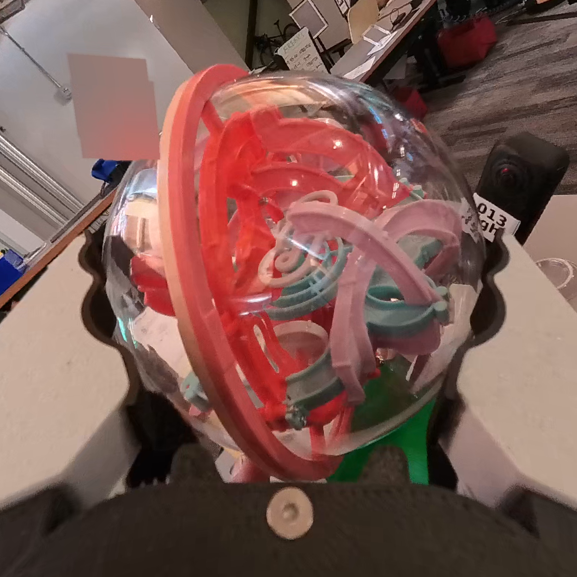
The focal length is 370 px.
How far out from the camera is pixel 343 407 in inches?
4.40

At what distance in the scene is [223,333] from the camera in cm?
9.3

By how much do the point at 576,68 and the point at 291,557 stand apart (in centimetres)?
311.7

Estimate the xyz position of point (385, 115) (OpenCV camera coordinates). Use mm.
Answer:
(35, -62, 125)

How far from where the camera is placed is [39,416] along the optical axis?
6.8cm

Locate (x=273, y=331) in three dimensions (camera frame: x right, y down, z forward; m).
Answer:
(-0.004, 0.011, 0.105)

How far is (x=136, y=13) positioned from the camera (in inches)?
162.02

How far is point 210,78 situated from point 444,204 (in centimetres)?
8.5

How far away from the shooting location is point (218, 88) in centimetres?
11.5

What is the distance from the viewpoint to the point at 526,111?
7.218 feet

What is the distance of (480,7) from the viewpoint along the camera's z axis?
3.59m

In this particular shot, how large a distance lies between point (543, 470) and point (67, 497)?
7.4 centimetres

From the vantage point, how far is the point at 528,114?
2.17 meters

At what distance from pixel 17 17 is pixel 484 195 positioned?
5177 millimetres

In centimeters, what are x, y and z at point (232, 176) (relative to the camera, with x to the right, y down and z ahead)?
(-1.6, -3.4, 10.7)

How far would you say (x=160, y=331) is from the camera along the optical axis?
11.3cm
